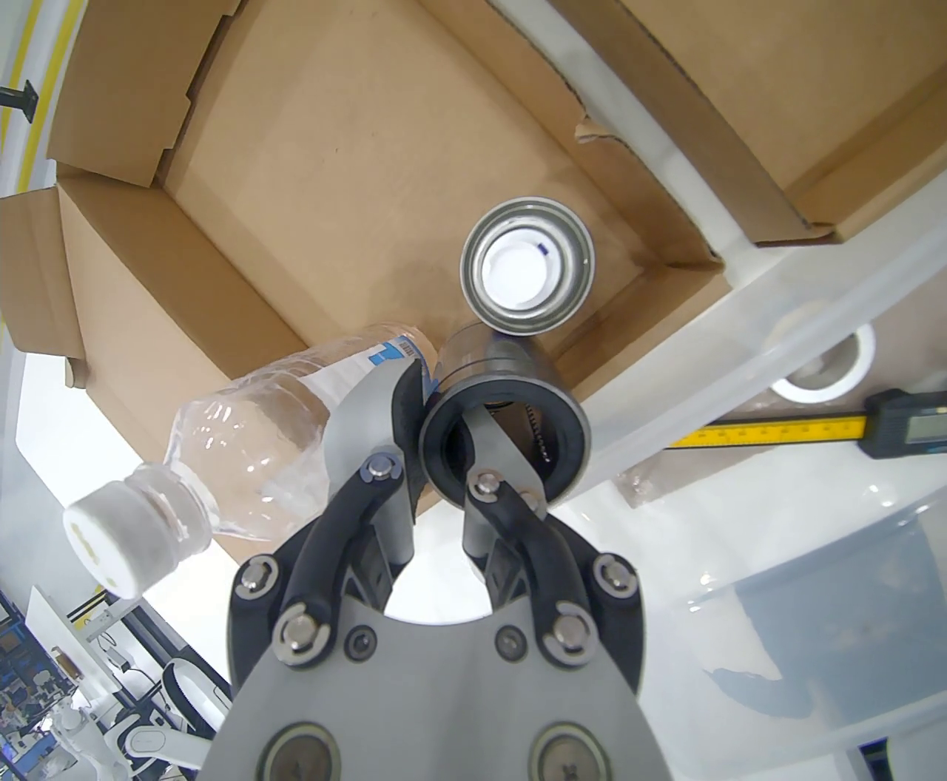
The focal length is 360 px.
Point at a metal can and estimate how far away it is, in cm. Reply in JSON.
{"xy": [527, 259], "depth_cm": 10.0}
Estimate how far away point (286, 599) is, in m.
0.065
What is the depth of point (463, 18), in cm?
13.8
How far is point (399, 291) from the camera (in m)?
0.226
